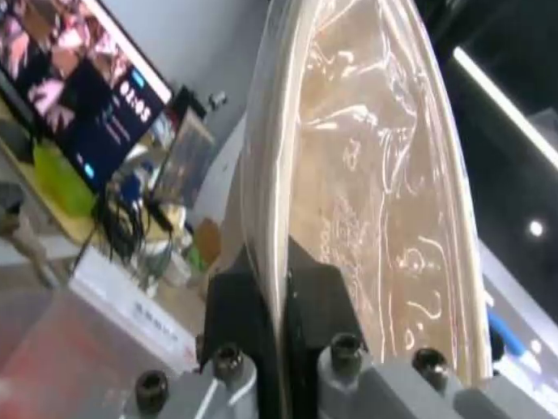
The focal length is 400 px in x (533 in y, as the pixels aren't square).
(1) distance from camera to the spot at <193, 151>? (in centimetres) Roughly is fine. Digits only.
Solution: 233
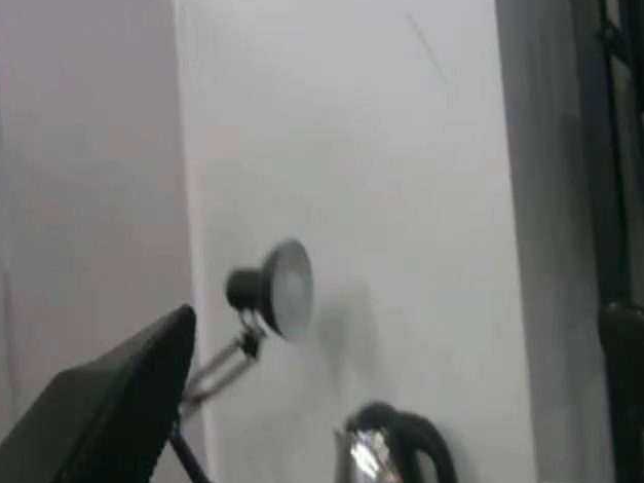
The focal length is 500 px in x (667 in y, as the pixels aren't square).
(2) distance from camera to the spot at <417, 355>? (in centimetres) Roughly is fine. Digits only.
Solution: 82
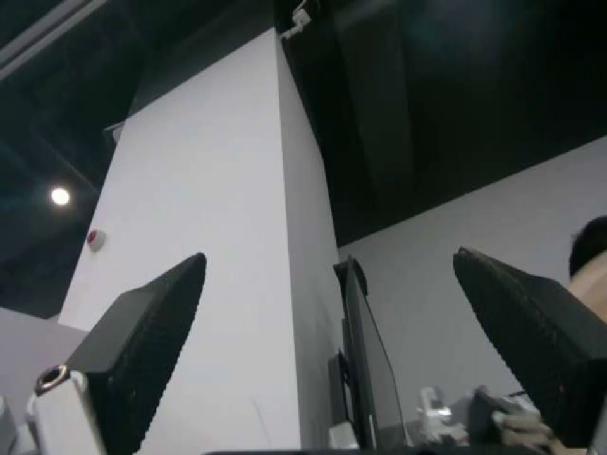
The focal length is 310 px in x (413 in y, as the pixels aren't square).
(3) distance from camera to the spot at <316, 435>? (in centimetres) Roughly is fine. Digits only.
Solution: 94
